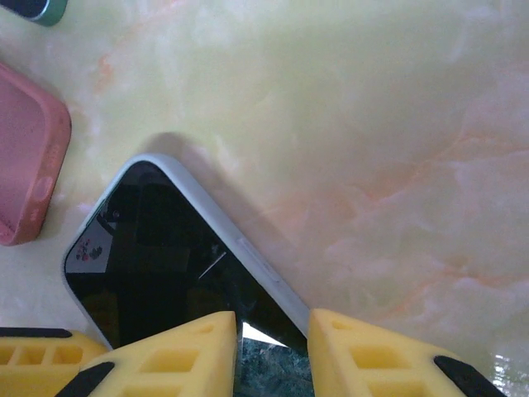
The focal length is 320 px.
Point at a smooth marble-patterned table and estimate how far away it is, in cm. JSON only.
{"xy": [373, 124], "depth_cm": 9.3}
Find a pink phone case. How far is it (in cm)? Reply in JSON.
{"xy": [25, 157], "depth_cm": 14.9}
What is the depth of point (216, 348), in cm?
6.8
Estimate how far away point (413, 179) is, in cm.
9.0
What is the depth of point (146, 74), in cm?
12.1
